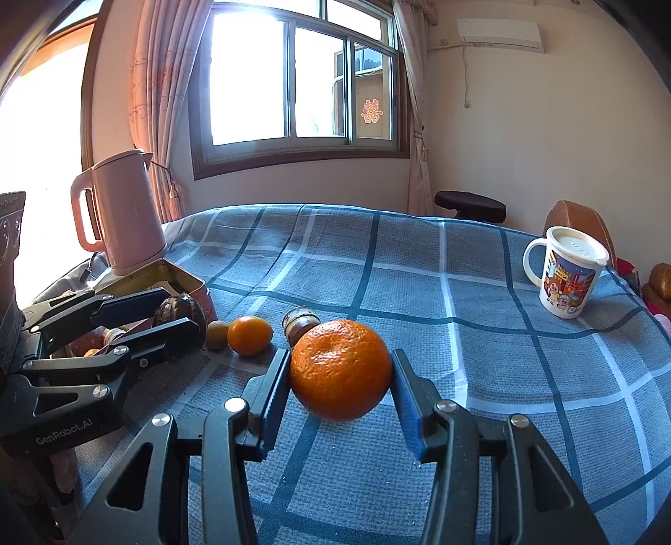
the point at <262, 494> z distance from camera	0.11 metres
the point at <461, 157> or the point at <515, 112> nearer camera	The point at <515, 112>
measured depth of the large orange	0.10 metres
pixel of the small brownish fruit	<216, 334>
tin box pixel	<184, 278>
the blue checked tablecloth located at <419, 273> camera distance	0.34 metres
